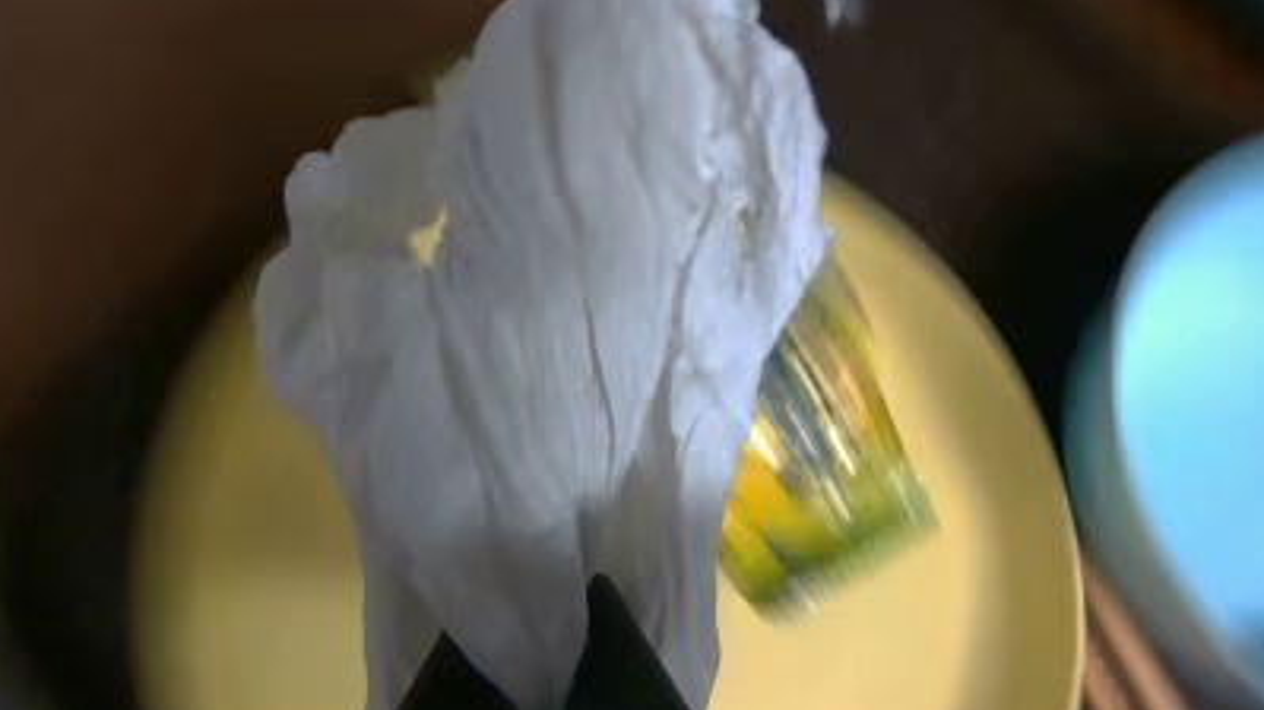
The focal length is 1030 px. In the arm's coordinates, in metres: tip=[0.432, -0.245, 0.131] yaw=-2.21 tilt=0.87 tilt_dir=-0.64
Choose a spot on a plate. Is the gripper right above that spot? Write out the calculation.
Plate: at (894, 698)
Where the gripper would land: (514, 677)
Error right in the picture ~ 0.080 m
Error up in the picture ~ -0.003 m
Picture right, in the arm's axes = (cos(yaw), sin(yaw)) = (cos(-2.21), sin(-2.21)) = (-0.597, -0.803)
Picture up, in the arm's axes = (-sin(yaw), cos(yaw)) = (0.803, -0.597)
Move = error right * picture right + error up * picture up = 0.080 * (-0.597, -0.803) + (-0.003) * (0.803, -0.597) = (-0.050, -0.062) m
New position = tip + move = (0.432, -0.245) + (-0.050, -0.062) = (0.382, -0.307) m
Distance to move = sqrt((-0.050)**2 + (-0.062)**2) = 0.080 m
Lined up (within 0.02 m)? 0.080 >= 0.02, so no
